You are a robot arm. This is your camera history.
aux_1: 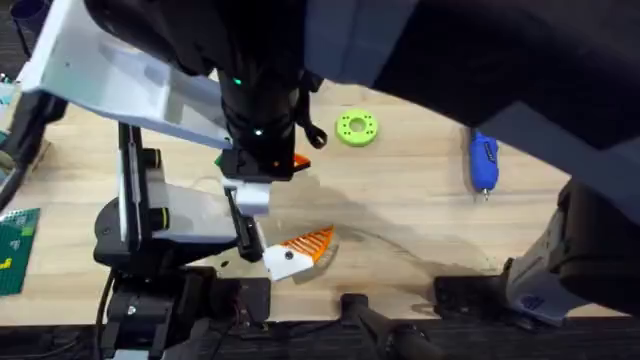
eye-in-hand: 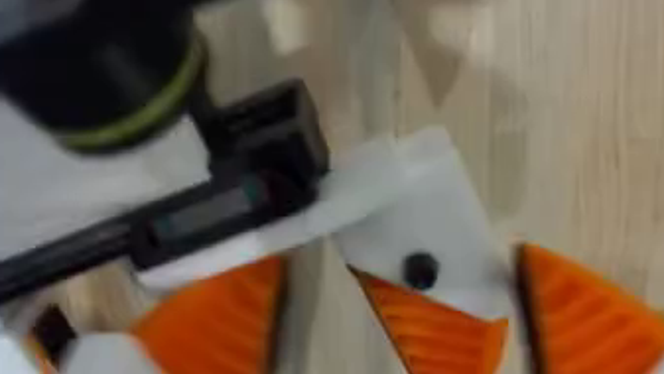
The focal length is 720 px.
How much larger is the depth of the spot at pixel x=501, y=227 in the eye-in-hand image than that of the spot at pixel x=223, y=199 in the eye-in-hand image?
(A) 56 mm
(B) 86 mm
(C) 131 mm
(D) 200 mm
(D) 200 mm

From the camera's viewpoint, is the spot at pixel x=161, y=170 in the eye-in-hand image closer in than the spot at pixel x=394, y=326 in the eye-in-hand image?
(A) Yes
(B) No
(A) Yes

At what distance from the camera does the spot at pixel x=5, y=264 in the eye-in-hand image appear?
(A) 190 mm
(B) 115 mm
(A) 190 mm

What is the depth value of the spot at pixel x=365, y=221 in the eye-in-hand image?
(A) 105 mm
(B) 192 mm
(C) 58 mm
(B) 192 mm

